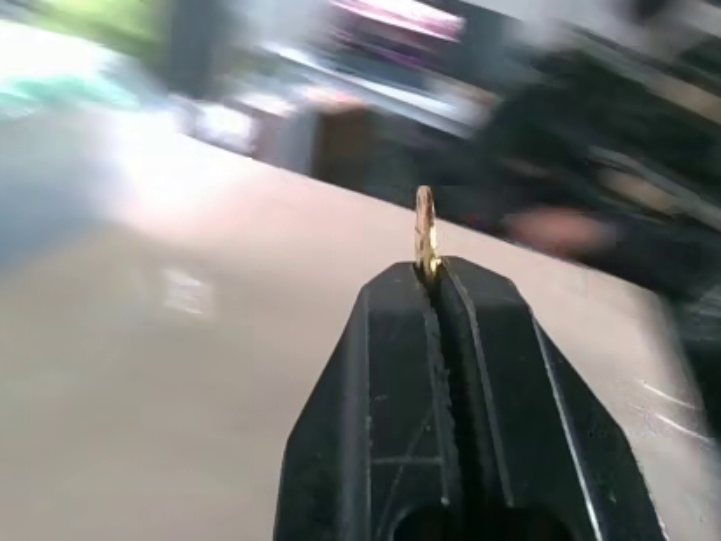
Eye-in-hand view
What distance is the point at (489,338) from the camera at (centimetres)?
Approximately 7.2 centimetres.
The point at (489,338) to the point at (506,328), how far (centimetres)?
Approximately 0.3 centimetres.
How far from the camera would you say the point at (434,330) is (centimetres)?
Approximately 7.5 centimetres.
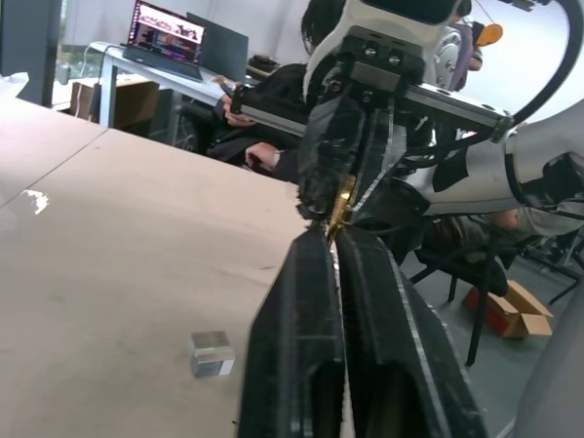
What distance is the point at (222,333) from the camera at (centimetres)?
Approximately 30.7 centimetres.
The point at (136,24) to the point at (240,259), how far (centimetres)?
Approximately 129.0 centimetres.
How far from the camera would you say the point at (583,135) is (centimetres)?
Approximately 25.3 centimetres.
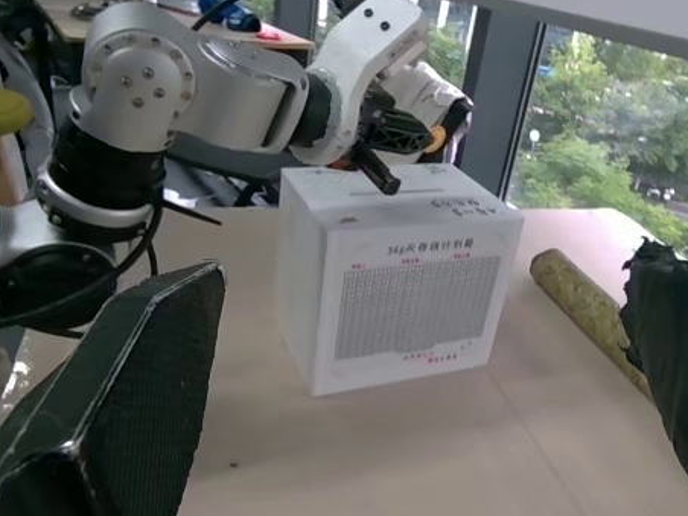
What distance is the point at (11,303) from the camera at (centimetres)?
Approximately 32.8 centimetres.
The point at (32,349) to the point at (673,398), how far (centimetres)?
Approximately 49.2 centimetres.
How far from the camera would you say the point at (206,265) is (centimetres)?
Approximately 9.5 centimetres.
